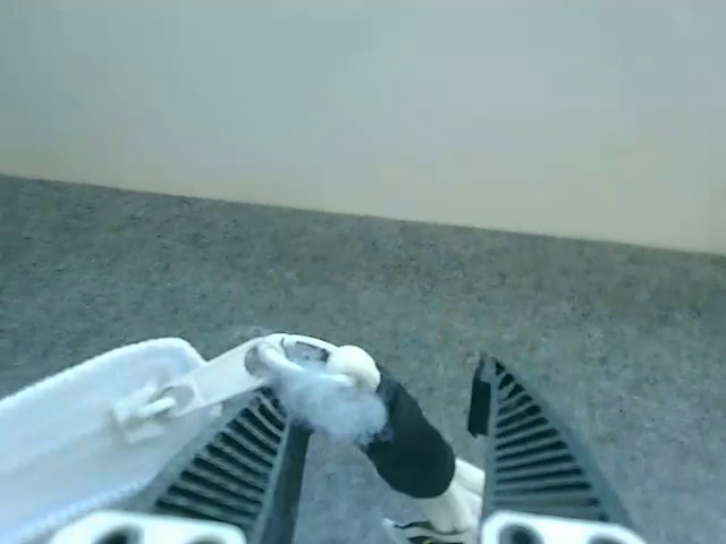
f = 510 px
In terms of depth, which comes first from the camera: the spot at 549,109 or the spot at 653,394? the spot at 653,394
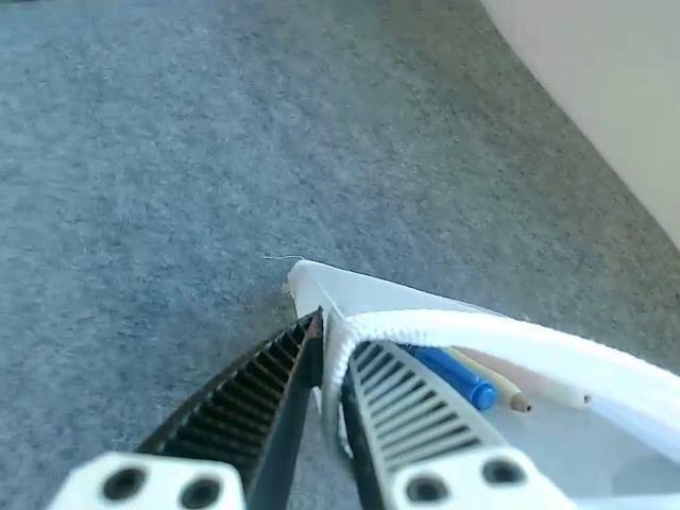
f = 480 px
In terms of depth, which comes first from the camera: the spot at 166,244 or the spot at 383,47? the spot at 166,244
